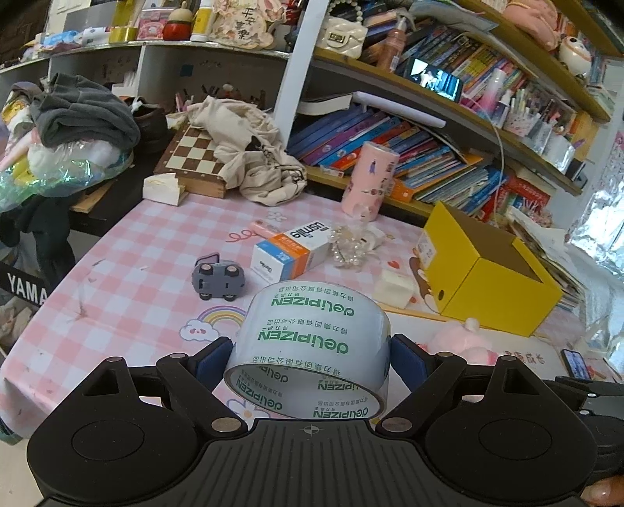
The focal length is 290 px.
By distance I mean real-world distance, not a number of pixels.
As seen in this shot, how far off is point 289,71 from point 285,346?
589 mm

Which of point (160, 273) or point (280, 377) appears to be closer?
point (280, 377)

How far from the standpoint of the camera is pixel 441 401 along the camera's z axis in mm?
68

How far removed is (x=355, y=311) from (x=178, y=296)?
0.263 m

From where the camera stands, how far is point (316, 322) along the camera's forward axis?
0.115m

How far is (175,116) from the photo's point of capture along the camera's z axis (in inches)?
24.19

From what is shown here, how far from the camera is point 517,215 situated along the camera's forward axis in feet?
2.420

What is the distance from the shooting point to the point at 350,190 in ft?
1.998

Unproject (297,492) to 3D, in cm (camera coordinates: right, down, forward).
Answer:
(-0.3, 3.9, 4.1)

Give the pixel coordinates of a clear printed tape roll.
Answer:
(312, 343)

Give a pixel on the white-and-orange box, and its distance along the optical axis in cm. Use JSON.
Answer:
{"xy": [291, 250], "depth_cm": 38.2}

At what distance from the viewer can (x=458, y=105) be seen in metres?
0.543

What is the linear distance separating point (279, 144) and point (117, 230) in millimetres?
372

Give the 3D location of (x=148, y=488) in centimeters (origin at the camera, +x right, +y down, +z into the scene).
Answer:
(-3.1, 4.0, 3.6)

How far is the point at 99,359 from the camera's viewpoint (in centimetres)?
21.7

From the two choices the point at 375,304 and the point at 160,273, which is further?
the point at 160,273

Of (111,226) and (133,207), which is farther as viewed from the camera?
(133,207)

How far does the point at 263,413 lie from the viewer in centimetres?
23.6

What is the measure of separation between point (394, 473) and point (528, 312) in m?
0.528
